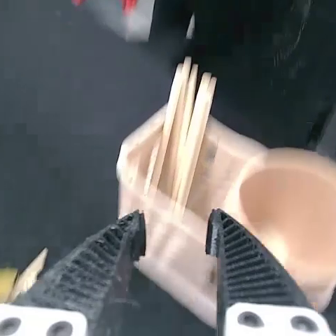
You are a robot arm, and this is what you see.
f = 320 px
What's the camera depth reading for the standing chopsticks at column 186, row 126?
Answer: 229 millimetres
Find the depth of the spot at pixel column 66, row 191.
Answer: 340 millimetres
Tell me how far into the scene the spot at pixel column 50, row 153 sits, measured from the camera.
Answer: 358 millimetres
Judging by depth only, is the spot at pixel column 68, row 101 nearer to the viewer than the spot at pixel column 22, row 320?
Answer: no
how far away is the standing chopsticks at column 186, row 126 from the spot at pixel column 22, row 320
Answer: 176 millimetres
